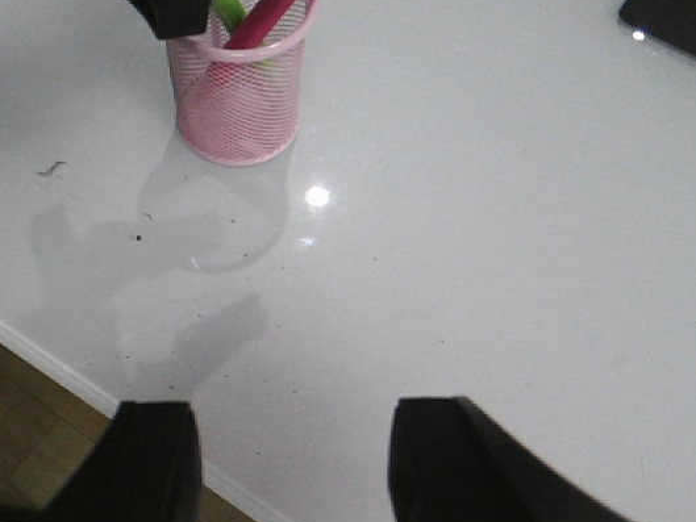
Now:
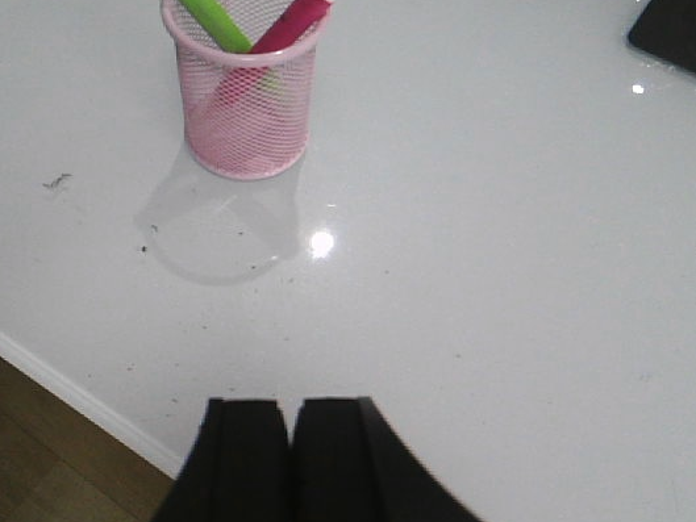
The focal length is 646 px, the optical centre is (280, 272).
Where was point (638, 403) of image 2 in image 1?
[613, 385]
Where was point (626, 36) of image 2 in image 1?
[618, 12]
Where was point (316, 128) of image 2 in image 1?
[307, 111]
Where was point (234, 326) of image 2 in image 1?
[227, 314]
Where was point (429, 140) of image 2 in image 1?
[419, 123]
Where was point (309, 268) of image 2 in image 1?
[300, 256]
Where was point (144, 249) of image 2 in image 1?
[138, 237]
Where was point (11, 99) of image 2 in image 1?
[1, 83]
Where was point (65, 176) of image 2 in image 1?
[59, 164]
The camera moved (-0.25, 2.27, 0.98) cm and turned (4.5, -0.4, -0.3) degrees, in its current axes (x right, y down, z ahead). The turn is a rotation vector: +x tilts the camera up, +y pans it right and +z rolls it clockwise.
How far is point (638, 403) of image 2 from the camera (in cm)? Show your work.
Same point in image 1: (613, 385)
Lens distortion: small
With the camera's turn undone = (613, 385) rotated by (-4.5, 0.4, 0.3) degrees = (624, 440)
Shift in y = 440 - 403 = 37 px
Pixels from centre = 440 - 272 = 168 px
Depth = (focal length · move down - pixels from centre · move ahead) / shift = (646 · 2.27 - 168 · 0.98) / 37 = (1466.42 - 164.64) / 37 = 1301.78 / 37 = 35.2 cm
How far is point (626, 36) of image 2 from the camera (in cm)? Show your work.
Same point in image 1: (618, 12)
Lens distortion: small
With the camera's turn undone = (618, 12) rotated by (-4.5, 0.4, 0.3) degrees = (616, 70)
Shift in y = 70 - 36 = 34 px
Pixels from centre = 70 - 272 = -202 px
Depth = (focal length · move down - pixels from centre · move ahead) / shift = (646 · 2.27 - (-202) · 0.98) / 34 = (1466.42 - (-197.96)) / 34 = 1664.38 / 34 = 49.0 cm
